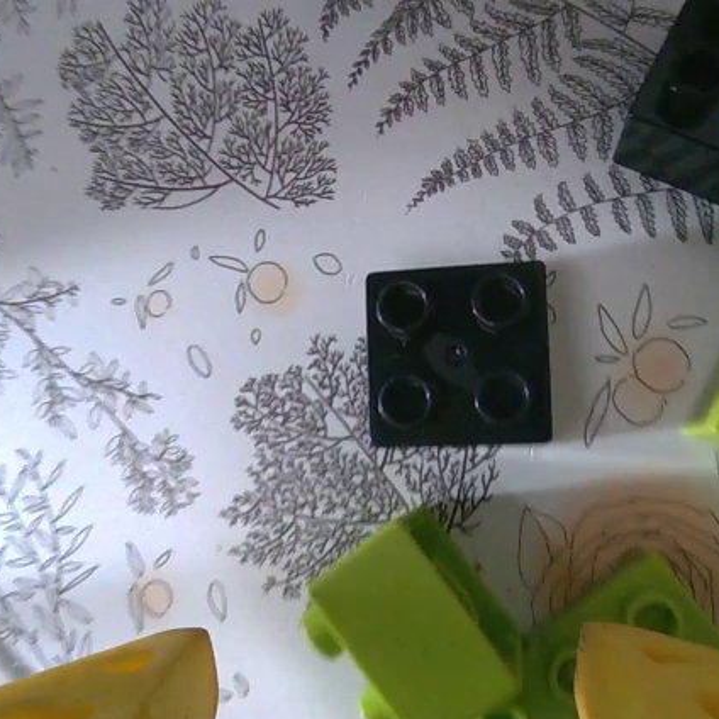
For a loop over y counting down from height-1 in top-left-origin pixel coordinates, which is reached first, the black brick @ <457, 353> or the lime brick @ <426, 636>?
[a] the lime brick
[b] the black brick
[a] the lime brick

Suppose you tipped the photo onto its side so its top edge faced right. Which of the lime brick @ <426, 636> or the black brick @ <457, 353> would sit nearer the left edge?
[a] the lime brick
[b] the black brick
[a] the lime brick

